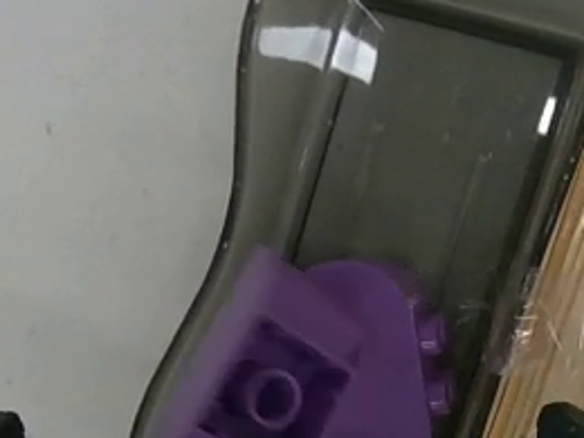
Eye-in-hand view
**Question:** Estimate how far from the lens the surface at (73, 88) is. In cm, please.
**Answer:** 28.8 cm.

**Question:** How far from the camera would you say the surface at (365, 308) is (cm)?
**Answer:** It's roughly 22.7 cm from the lens.

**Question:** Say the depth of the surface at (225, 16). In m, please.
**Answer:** The depth is 0.274 m.

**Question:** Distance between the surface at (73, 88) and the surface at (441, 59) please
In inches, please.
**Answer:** ~4.6 in

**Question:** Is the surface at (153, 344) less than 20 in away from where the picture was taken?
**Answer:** yep

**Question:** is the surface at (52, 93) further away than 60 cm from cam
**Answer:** nope

